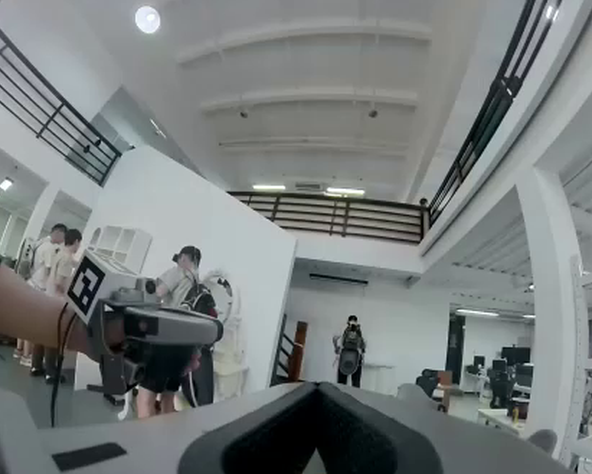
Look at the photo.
| the point at x=254, y=108 camera range (feet) | 17.4 |
| the point at x=257, y=311 camera range (feet) | 6.4 |
| the point at x=254, y=249 camera range (feet) | 7.3 |
| the point at x=401, y=222 camera range (feet) | 11.9 |
| the point at x=159, y=215 camera range (feet) | 9.0 |
| the point at x=435, y=311 camera range (feet) | 12.4 |
| dist the point at x=222, y=149 to the point at x=401, y=222 (feet) | 18.7 |
